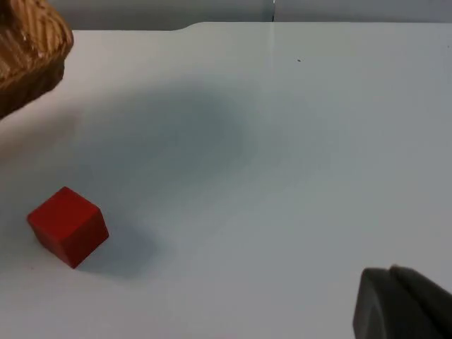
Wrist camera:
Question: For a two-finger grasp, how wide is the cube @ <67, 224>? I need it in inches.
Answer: 2.7 inches

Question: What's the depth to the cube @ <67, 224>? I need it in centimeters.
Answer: 40.4 centimeters

